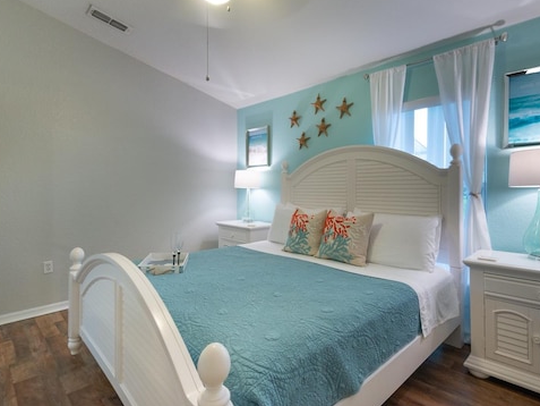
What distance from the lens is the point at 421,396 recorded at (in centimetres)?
173

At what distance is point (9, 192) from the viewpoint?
9.69ft

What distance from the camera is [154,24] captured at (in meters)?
2.90

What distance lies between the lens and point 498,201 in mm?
2152

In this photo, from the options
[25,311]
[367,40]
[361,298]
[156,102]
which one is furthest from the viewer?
[156,102]

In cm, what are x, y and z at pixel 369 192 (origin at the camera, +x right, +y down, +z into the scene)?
(91, -10, 269)

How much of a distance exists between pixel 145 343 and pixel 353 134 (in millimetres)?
2641

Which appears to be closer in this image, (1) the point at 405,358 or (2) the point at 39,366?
(1) the point at 405,358

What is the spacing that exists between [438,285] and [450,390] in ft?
1.99

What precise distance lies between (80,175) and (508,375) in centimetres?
398

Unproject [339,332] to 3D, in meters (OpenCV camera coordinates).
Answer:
(0.29, 0.54, 1.26)

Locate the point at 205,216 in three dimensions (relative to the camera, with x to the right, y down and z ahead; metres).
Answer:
(-0.89, 0.18, 4.34)

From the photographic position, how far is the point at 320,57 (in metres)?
2.89

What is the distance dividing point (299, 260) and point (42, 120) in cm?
283

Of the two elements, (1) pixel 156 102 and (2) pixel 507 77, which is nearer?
(2) pixel 507 77

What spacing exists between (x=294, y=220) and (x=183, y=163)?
6.71ft

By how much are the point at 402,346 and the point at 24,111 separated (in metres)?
3.70

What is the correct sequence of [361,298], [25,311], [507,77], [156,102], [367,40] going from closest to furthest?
[361,298] < [507,77] < [367,40] < [25,311] < [156,102]

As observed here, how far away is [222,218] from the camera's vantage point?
4541 mm

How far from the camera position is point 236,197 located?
469cm

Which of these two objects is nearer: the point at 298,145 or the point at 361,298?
the point at 361,298

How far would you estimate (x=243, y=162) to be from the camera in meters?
4.53

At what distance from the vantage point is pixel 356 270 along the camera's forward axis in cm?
207
